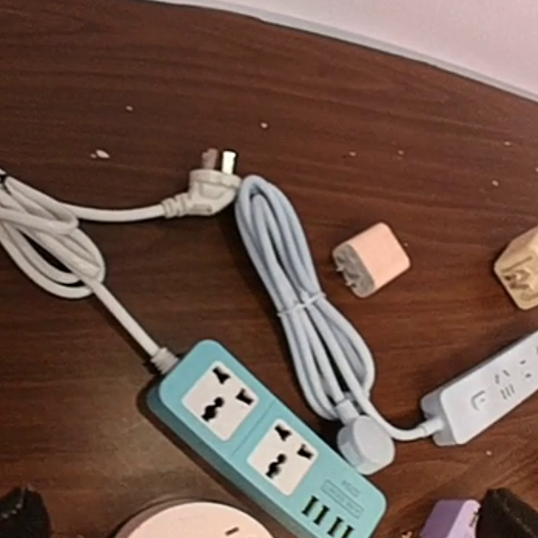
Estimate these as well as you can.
**Question:** For a person facing the camera, which one is on their left, the small pink adapter at (372, 258) or the beige cube adapter at (535, 265)?
**Answer:** the beige cube adapter

**Question:** If things can only be pushed rightward in the camera's view, which of the teal power strip at (267, 449) or the small pink adapter at (372, 258) should be pushed to widen the gap between them?
**Answer:** the small pink adapter

**Question:** If I want a cropped picture showing the teal power strip at (267, 449) without the plug, should I cut from the right or left side?
**Answer:** right

**Question:** Is there more horizontal room between the pale blue power strip at (498, 387) and the right edge of the photo than between it and the left edge?
**Answer:** no

**Question:** After rotating the image 180 degrees, would the small pink adapter at (372, 258) be shown higher than the pale blue power strip at (498, 387)?
**Answer:** no

**Question:** If fog creeps into the image from the top edge, which of the teal power strip at (267, 449) or the small pink adapter at (372, 258) is swallowed first?
**Answer:** the small pink adapter

